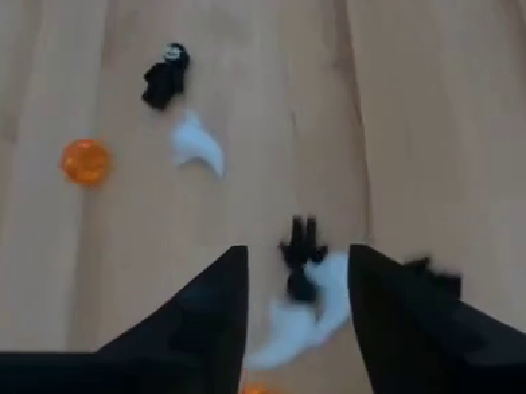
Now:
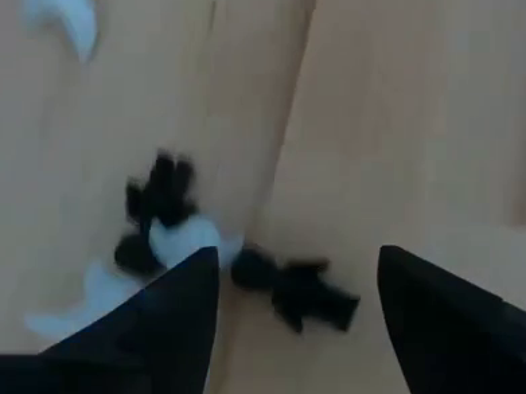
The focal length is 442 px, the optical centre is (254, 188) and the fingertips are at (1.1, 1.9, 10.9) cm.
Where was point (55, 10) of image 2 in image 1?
[196, 151]
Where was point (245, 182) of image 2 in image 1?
[353, 220]
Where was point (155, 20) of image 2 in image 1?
[259, 138]
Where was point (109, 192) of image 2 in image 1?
[266, 252]
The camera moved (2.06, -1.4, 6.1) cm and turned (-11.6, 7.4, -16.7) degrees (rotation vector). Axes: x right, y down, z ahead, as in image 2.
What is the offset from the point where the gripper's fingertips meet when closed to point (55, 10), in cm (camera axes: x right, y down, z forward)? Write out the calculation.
Same point in image 1: (196, 151)
Lens distortion: small
With the camera's turn undone = (196, 151) rotated by (11.6, -7.4, 16.7) degrees = (161, 32)
Disparity in x = 161 - 55 = 106 px
Pixels from centre = 161 - 254 = -93 px
Depth = (focal length * move right - pixels from centre * move ahead) / disparity = (442 * 2.06 - (-93) * 6.1) / 106 = (910.52 - (-567.3)) / 106 = 1477.82 / 106 = 13.9 cm
Right of the camera = (x - centre x) * depth / focal length = (55 - 254) * 13.9 / 442 = -6.3 cm
Down from the camera = (y - centre y) * depth / focal length = (10 - 188) * 13.9 / 442 = -5.6 cm
From the fingertips = (right, down, depth) - fingertips = (-6.3, -5.6, 13.9) - (1.1, 1.9, 10.9) = (-7.4, -7.5, 3.0) cm
Between the fingers? no
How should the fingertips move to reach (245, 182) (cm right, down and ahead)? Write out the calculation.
Same point in image 1: (353, 220)
Lens distortion: small
With the camera's turn undone = (353, 220) rotated by (11.6, -7.4, 16.7) degrees = (295, 150)
Disparity in x = 295 - 245 = 50 px
Pixels from centre = 295 - 254 = 41 px
Depth = (focal length * move right - pixels from centre * move ahead) / disparity = (442 * 2.06 - 41 * 6.1) / 50 = (910.52 - 250.1) / 50 = 660.42 / 50 = 13.2 cm
Right of the camera = (x - centre x) * depth / focal length = (245 - 254) * 13.2 / 442 = -0.3 cm
Down from the camera = (y - centre y) * depth / focal length = (182 - 188) * 13.2 / 442 = -0.2 cm
From the fingertips = (right, down, depth) - fingertips = (-0.3, -0.2, 13.2) - (1.1, 1.9, 10.9) = (-1.4, -2.1, 2.3) cm
Between the fingers? no
